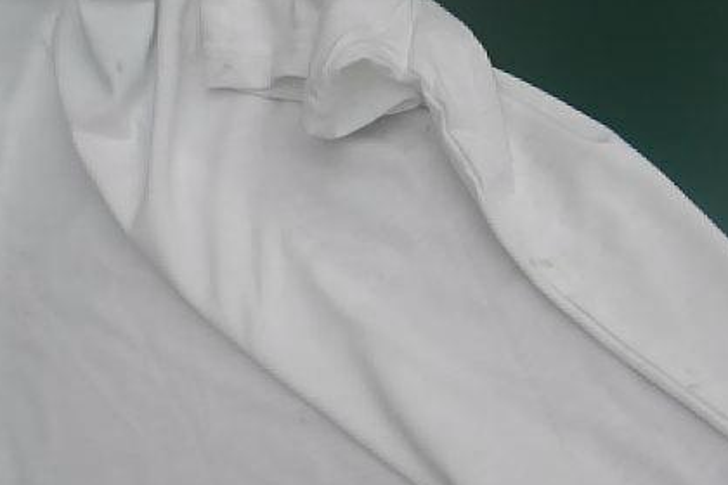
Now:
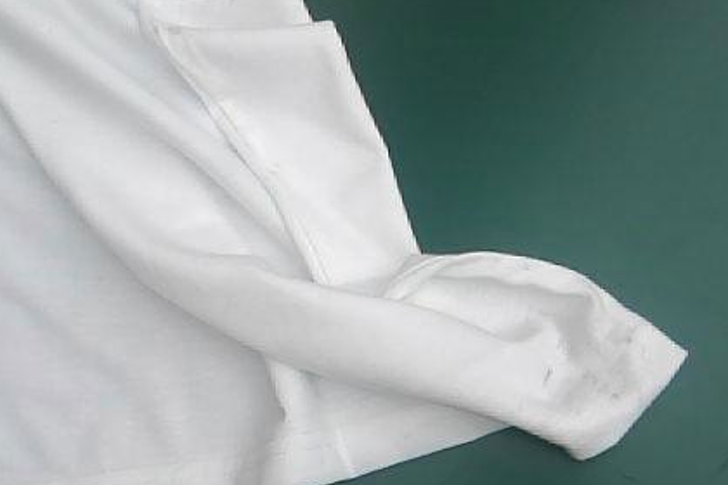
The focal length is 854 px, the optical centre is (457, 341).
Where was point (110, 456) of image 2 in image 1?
out of view
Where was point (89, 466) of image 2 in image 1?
out of view
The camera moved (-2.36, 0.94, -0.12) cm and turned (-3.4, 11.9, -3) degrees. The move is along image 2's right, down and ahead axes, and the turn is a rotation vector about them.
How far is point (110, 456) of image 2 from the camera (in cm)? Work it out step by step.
Same point in image 1: out of view, so can't triangulate
Depth ≈ 33.6 cm
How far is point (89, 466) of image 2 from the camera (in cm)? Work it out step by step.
Same point in image 1: out of view, so can't triangulate
Depth ≈ 33.5 cm
